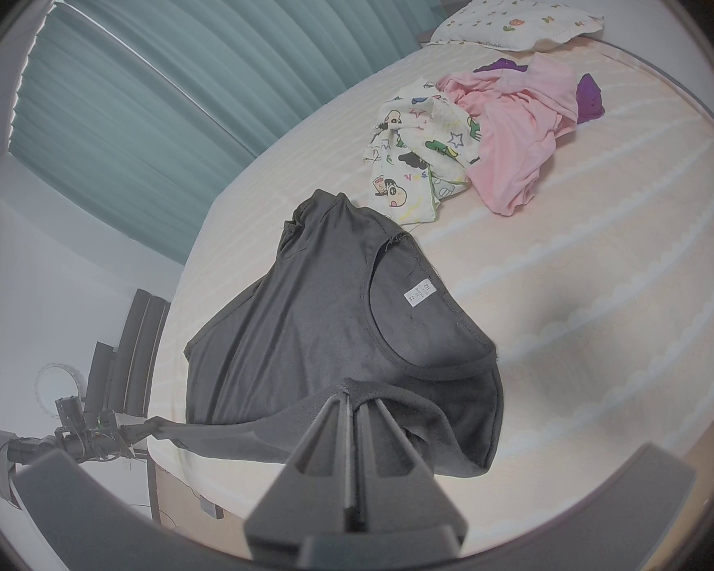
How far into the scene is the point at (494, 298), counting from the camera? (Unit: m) 0.188 m
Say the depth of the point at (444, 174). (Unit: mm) 239 mm
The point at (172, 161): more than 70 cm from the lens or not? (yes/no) Yes
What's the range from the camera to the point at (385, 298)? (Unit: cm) 24.4 cm
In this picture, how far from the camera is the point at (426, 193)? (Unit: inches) 9.7 in
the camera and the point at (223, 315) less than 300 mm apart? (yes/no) No
